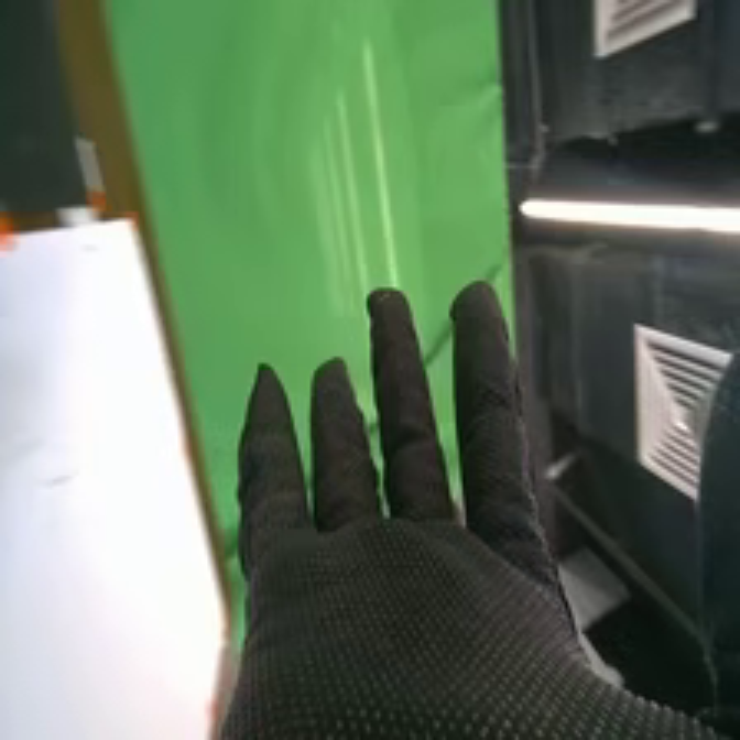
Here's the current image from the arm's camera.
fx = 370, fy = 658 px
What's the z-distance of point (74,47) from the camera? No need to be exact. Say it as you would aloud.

Three hundred forty-one millimetres.

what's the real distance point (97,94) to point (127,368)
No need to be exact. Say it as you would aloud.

One hundred seventy-three millimetres.

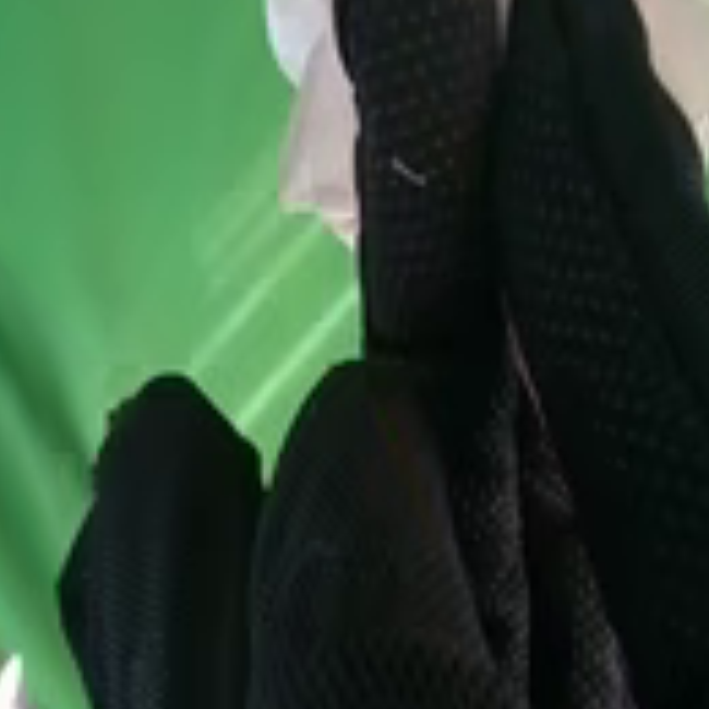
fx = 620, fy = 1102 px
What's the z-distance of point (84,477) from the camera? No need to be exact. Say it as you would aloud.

One thousand two hundred ninety-three millimetres.

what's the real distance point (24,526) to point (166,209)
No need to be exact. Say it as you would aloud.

Four hundred seventy-eight millimetres.

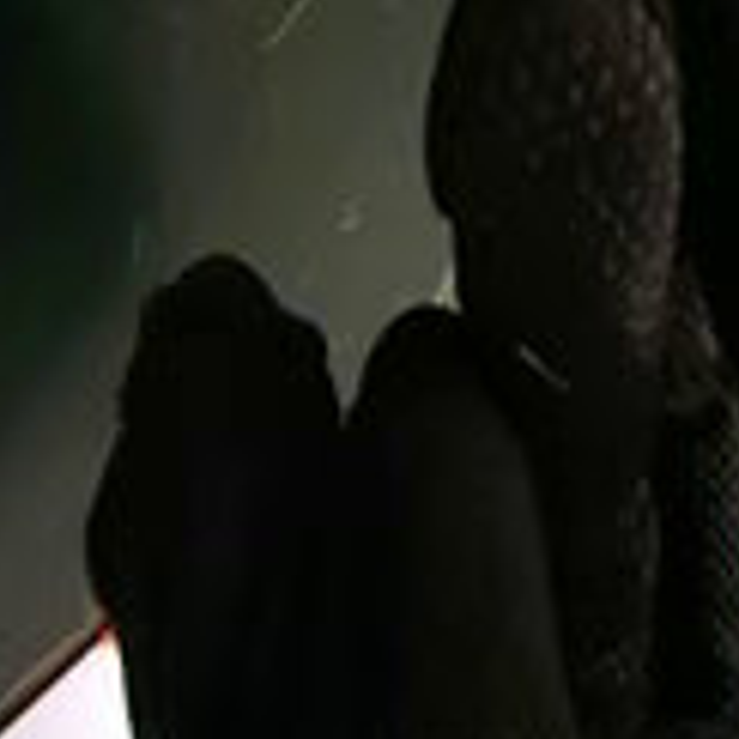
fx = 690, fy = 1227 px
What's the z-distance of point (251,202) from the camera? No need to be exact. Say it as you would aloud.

One hundred twenty-five millimetres.

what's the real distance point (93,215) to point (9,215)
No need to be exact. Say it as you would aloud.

Twelve millimetres.

